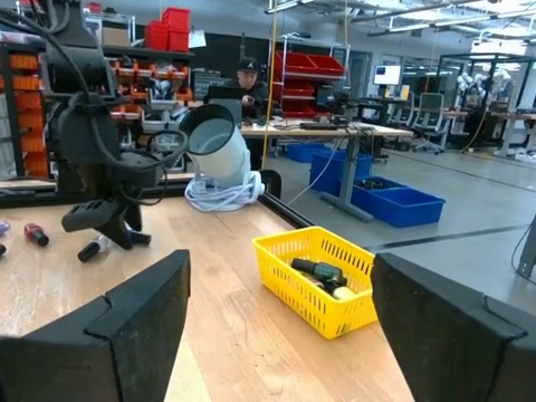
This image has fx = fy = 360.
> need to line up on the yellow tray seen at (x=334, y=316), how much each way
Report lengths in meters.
The offset is 0.076 meters right and 0.167 meters down.
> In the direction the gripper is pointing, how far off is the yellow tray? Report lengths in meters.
Still 0.189 meters.
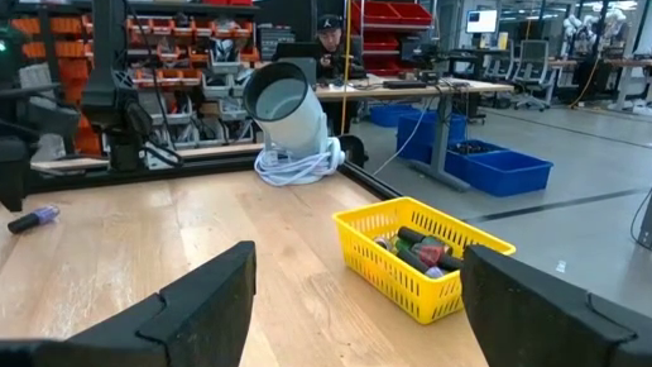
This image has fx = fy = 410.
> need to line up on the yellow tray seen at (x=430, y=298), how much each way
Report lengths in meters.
The offset is 0.085 meters right and 0.151 meters down.
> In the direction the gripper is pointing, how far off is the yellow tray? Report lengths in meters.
Still 0.193 meters.
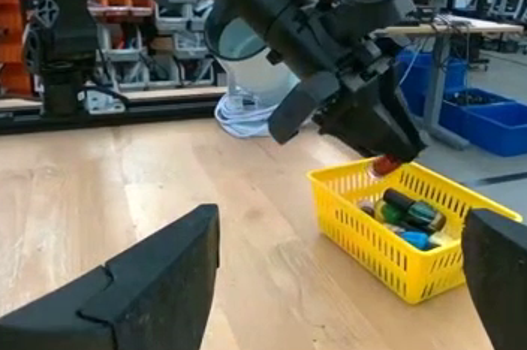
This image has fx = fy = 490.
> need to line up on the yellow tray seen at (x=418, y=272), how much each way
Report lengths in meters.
The offset is 0.080 meters right and 0.151 meters down.
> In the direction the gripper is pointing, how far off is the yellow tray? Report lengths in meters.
Still 0.192 meters.
